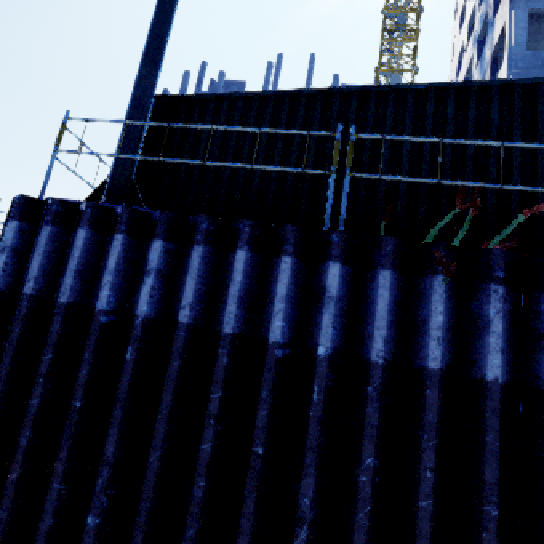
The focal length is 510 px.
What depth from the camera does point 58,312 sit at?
578cm

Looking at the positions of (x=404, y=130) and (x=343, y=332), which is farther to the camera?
(x=404, y=130)

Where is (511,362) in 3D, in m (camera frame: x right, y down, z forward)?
(2.13, 0.77, 5.14)

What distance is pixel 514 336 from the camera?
5.20m

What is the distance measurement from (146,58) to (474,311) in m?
5.56

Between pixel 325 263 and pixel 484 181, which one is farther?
pixel 484 181

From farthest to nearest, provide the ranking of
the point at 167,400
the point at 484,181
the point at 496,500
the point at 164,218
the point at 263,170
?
1. the point at 263,170
2. the point at 484,181
3. the point at 164,218
4. the point at 167,400
5. the point at 496,500

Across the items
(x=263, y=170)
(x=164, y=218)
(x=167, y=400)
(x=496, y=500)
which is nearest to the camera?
(x=496, y=500)

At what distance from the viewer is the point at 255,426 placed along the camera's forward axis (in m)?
5.24

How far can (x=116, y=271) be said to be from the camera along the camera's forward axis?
5.81 meters

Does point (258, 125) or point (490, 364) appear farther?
point (258, 125)

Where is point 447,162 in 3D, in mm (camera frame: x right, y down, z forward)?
(2190, -1446, 6733)

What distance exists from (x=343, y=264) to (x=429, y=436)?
1715mm

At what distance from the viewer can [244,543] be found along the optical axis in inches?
199

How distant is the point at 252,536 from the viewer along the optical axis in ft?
16.6

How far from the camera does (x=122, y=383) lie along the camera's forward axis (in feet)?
18.1

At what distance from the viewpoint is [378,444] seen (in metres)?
5.09

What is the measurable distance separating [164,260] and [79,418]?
1901 millimetres

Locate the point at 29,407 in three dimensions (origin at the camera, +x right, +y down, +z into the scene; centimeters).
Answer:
(-269, 146, 560)

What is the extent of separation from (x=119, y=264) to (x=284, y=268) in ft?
6.30

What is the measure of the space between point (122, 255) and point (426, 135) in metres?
4.25

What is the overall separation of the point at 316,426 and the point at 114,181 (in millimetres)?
4095

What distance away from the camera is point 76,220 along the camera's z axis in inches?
243
